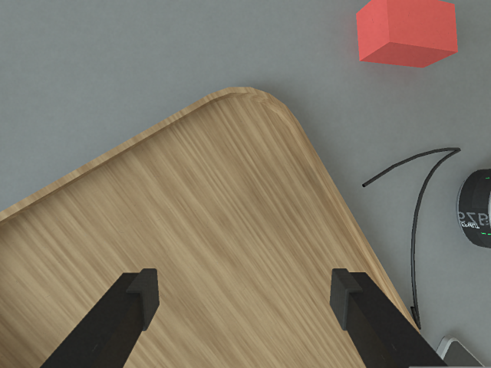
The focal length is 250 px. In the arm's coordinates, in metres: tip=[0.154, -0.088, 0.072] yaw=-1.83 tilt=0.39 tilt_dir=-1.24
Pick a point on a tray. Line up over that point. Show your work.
Tray: at (206, 238)
Spot straight below the gripper: (216, 254)
Gap right in the picture: about -0.006 m
Gap up in the picture: about 0.012 m
Picture right, in the arm's axes = (cos(yaw), sin(yaw)) = (cos(-1.83), sin(-1.83)) = (-0.256, -0.967)
Picture up, in the arm's axes = (-sin(yaw), cos(yaw)) = (0.967, -0.256)
Move = gap right * picture right + gap up * picture up = -0.006 * (-0.256, -0.967) + 0.012 * (0.967, -0.256) = (0.013, 0.003) m
Goal = tip + move = (0.154, -0.088) + (0.013, 0.003) = (0.167, -0.085) m
Length of the move = sqrt(0.013^2 + 0.003^2) = 0.013 m
Lined up to begin with (within 0.02 m)? 0.013 < 0.02, so yes
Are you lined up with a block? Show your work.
Block: at (406, 32)
Spot straight below the gripper: (216, 254)
Gap right in the picture: about 0.152 m
Gap up in the picture: about 0.175 m
Picture right, in the arm's axes = (cos(yaw), sin(yaw)) = (cos(-1.83), sin(-1.83)) = (-0.256, -0.967)
Picture up, in the arm's axes = (-sin(yaw), cos(yaw)) = (0.967, -0.256)
Move = gap right * picture right + gap up * picture up = 0.152 * (-0.256, -0.967) + 0.175 * (0.967, -0.256) = (0.130, -0.192) m
Goal = tip + move = (0.154, -0.088) + (0.130, -0.192) = (0.284, -0.280) m
Length of the move = sqrt(0.130^2 + (-0.192)^2) = 0.232 m
Lined up (within 0.02 m)? 0.232 >= 0.02, so no
